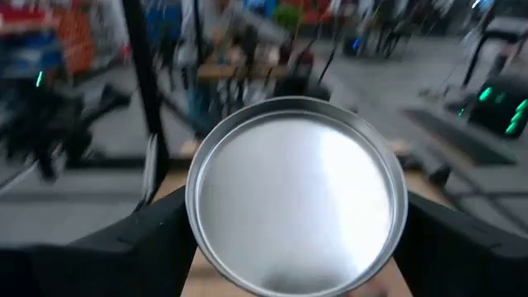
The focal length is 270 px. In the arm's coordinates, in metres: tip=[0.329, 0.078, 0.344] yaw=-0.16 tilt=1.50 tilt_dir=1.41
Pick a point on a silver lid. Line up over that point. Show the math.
Silver lid: pixel (295, 197)
Spot straight below the gripper: (290, 192)
Error right in the picture ≈ 0.000 m
Error up in the picture ≈ -0.017 m
Picture right, in the arm's axes = (cos(yaw), sin(yaw)) = (cos(-0.16), sin(-0.16)) = (0.987, -0.159)
Picture up, in the arm's axes = (-sin(yaw), cos(yaw)) = (0.159, 0.987)
Move = error right * picture right + error up * picture up = 0.000 * (0.987, -0.159) + (-0.017) * (0.159, 0.987) = (-0.003, -0.017) m
Goal = tip + move = (0.329, 0.078) + (-0.003, -0.017) = (0.326, 0.061) m
Length of the move = sqrt((-0.003)^2 + (-0.017)^2) = 0.017 m
Lined up to begin with (within 0.02 m)? 0.017 < 0.02, so yes
